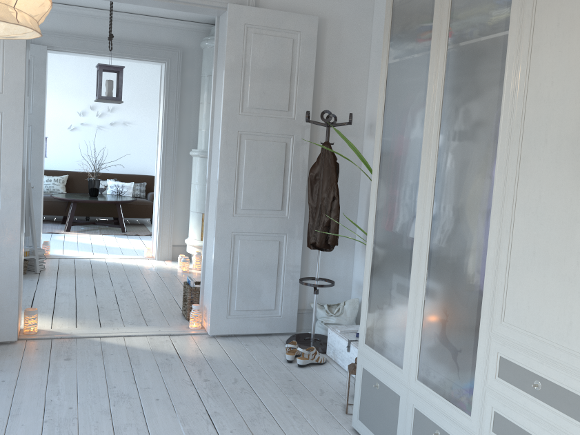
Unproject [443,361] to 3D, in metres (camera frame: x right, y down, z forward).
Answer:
(1.07, 1.00, 4.28)

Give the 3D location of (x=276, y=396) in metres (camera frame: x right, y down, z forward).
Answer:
(-0.07, 1.00, 3.41)

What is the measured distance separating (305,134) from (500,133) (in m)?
2.46

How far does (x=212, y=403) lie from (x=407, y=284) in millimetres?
2175

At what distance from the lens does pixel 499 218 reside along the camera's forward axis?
6.82 ft

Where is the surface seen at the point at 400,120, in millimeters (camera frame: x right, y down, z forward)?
(975, -860, 5416)

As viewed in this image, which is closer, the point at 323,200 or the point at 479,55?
the point at 323,200

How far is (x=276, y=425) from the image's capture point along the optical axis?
9.99 ft

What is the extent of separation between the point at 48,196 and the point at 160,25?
4.07 metres

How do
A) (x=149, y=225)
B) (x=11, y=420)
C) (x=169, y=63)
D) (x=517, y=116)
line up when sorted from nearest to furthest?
(x=517, y=116), (x=11, y=420), (x=169, y=63), (x=149, y=225)

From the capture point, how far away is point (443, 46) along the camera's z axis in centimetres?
242

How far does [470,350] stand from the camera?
4.10m

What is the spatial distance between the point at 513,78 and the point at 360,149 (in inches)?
106

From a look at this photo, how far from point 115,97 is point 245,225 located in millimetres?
1914

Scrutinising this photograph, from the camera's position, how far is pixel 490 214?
4.28 m

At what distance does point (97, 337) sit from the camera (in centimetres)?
421

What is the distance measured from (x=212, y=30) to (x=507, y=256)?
5604 mm

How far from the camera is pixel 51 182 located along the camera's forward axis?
1008cm

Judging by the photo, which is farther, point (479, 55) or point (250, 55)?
point (479, 55)

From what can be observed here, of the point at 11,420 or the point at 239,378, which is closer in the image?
the point at 11,420

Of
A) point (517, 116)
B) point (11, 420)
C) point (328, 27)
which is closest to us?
point (517, 116)

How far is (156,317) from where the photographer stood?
4.82 m

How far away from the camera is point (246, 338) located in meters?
4.45
